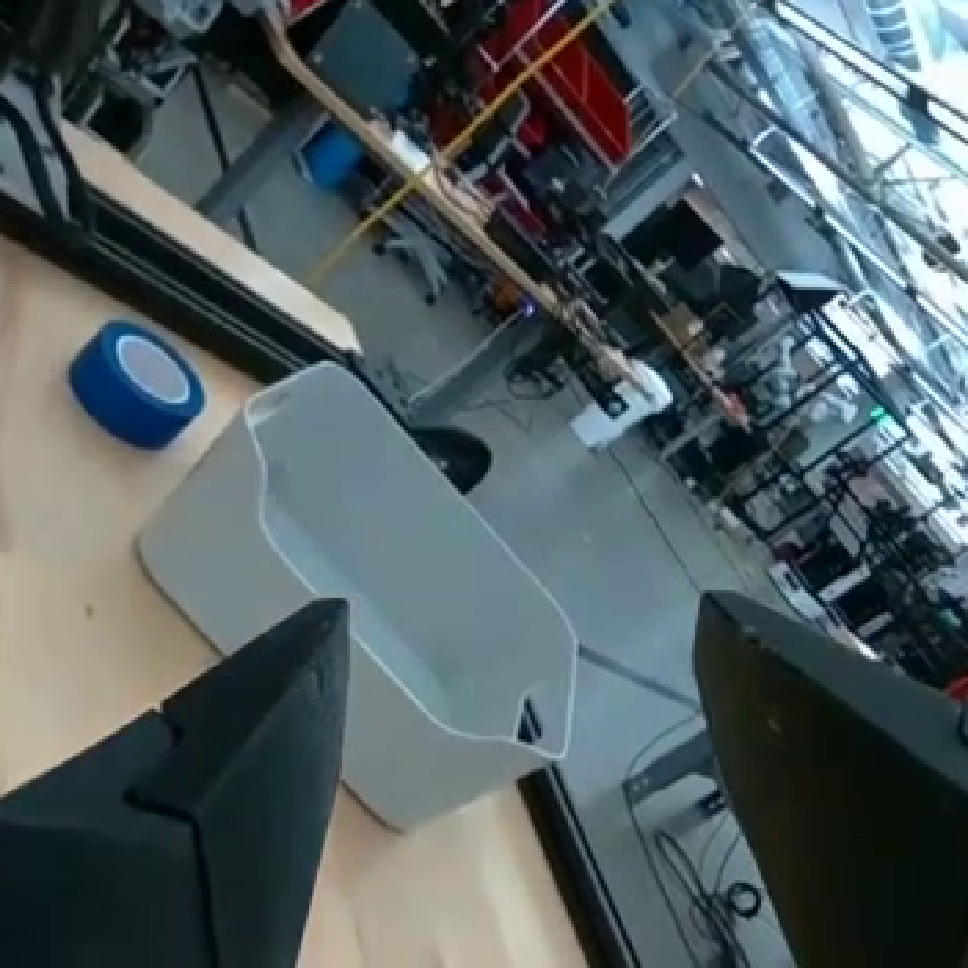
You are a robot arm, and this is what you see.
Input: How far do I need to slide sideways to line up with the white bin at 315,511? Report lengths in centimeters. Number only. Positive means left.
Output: 7.6
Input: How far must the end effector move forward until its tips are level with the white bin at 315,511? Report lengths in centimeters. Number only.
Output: 34.6
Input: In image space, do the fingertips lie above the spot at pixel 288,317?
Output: no
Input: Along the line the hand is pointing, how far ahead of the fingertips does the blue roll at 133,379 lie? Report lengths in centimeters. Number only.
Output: 30.2
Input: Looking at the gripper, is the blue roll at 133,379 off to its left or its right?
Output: left
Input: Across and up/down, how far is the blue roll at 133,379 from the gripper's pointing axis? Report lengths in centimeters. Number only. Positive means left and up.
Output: [15.0, -4.6]
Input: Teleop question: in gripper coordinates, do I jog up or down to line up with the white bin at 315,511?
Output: down
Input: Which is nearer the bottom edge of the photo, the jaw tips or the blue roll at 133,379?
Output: the jaw tips
